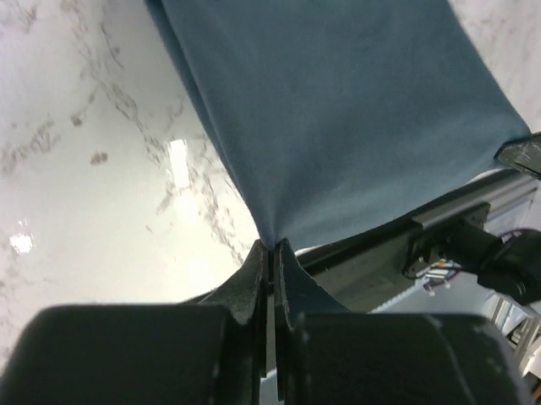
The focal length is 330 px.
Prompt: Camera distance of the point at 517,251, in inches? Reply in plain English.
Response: Seen from the camera, the point at 517,251 lies at a depth of 16.2 inches.

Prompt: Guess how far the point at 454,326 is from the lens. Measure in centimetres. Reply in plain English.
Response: The distance from the camera to the point at 454,326 is 3.2 centimetres.

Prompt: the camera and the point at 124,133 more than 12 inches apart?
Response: No.

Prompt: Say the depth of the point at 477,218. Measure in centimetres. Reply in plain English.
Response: The z-distance from the camera to the point at 477,218 is 54.0 centimetres.

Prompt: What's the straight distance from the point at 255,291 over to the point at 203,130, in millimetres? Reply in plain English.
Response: distance from the point at 255,291 to the point at 203,130 is roughly 175 millimetres

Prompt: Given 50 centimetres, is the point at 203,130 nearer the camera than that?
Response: Yes.

